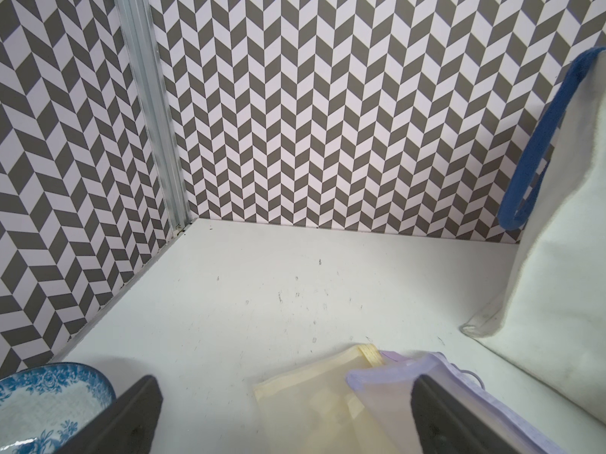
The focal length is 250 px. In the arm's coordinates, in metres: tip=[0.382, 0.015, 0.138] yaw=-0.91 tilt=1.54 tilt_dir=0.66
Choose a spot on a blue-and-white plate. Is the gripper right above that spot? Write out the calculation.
Blue-and-white plate: at (18, 405)
Going straight down, the gripper lands: below the image
Gap right in the image ~ -0.182 m
Gap up in the image ~ 0.049 m
Image right, in the arm's axes = (cos(yaw), sin(yaw)) = (cos(-0.91), sin(-0.91)) = (0.614, -0.790)
Image up, in the arm's axes = (-sin(yaw), cos(yaw)) = (0.790, 0.614)
Move = gap right * image right + gap up * image up = -0.182 * (0.614, -0.790) + 0.049 * (0.790, 0.614) = (-0.073, 0.174) m
New position = tip + move = (0.382, 0.015) + (-0.073, 0.174) = (0.309, 0.189) m
Length of the move = sqrt((-0.073)**2 + 0.174**2) = 0.189 m
Lined up (within 0.02 m)? 0.189 >= 0.02, so no
